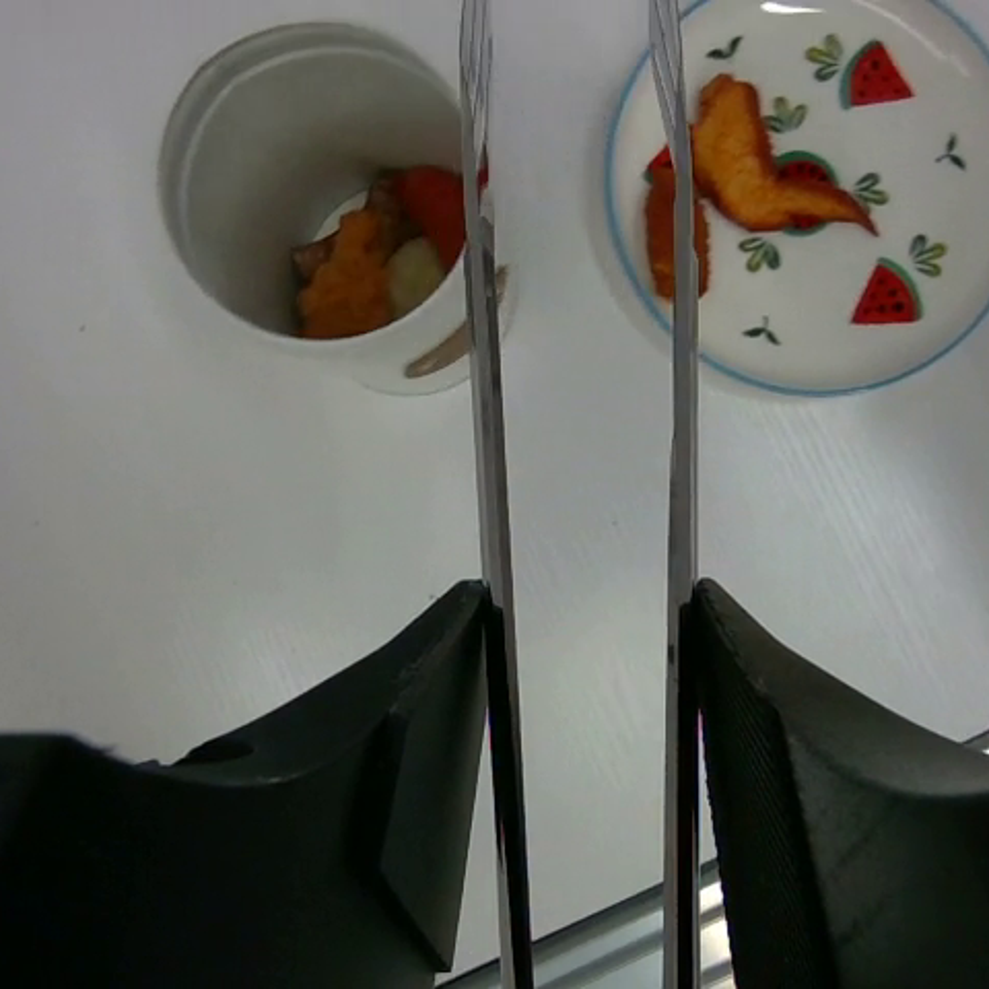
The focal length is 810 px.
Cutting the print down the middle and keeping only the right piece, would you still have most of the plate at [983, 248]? yes
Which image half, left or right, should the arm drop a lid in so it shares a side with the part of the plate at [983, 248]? right
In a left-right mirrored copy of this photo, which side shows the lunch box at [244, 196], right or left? right
